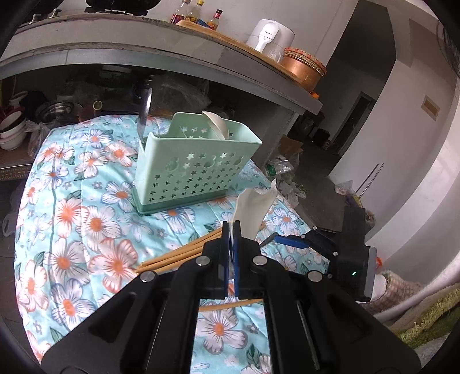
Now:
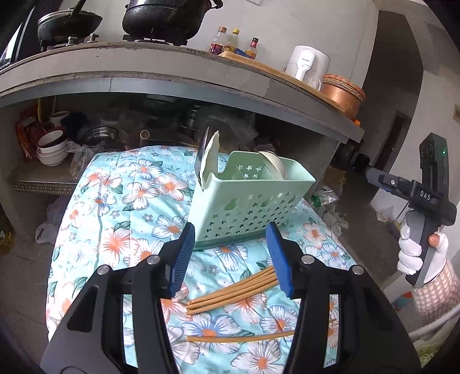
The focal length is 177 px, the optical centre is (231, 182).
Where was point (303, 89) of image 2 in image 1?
[258, 58]
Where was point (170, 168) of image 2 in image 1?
[120, 136]
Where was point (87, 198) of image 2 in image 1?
[42, 174]
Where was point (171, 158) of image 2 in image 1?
[121, 126]
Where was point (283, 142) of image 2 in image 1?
[238, 112]
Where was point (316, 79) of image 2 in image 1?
[277, 51]
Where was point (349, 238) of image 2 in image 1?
[306, 208]
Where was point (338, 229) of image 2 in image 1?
[295, 198]
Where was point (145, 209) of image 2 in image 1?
[95, 176]
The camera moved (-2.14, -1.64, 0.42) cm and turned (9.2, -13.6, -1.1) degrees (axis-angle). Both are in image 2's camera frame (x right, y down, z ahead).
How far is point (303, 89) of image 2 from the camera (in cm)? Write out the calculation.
In image 1: (258, 58)
Lens distortion: too large to triangulate
Depth by eye ≈ 42.2 cm
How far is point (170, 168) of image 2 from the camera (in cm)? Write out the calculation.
In image 1: (120, 136)
Lens distortion: too large to triangulate
Depth by eye ≈ 37.3 cm
